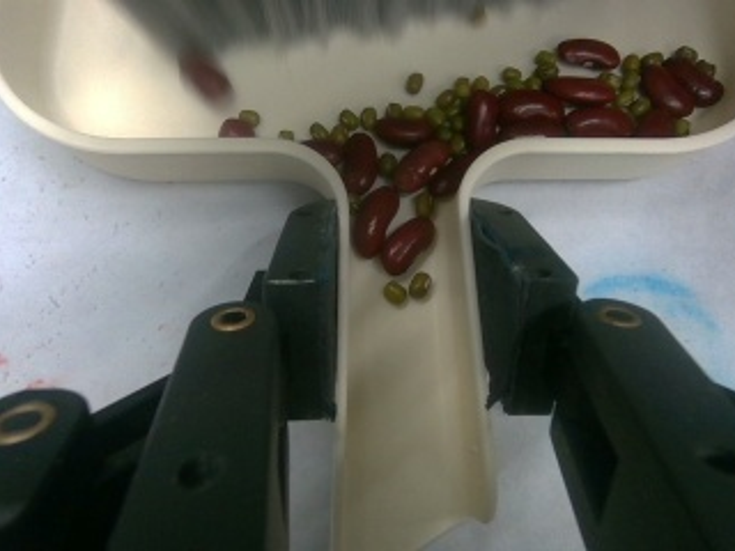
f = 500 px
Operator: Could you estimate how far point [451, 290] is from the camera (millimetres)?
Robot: 98
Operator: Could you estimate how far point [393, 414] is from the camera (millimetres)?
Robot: 93
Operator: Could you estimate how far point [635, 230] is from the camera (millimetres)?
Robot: 117
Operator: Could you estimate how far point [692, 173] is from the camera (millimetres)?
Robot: 122
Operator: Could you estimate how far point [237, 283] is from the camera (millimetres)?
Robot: 109
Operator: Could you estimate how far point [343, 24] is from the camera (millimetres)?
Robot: 121
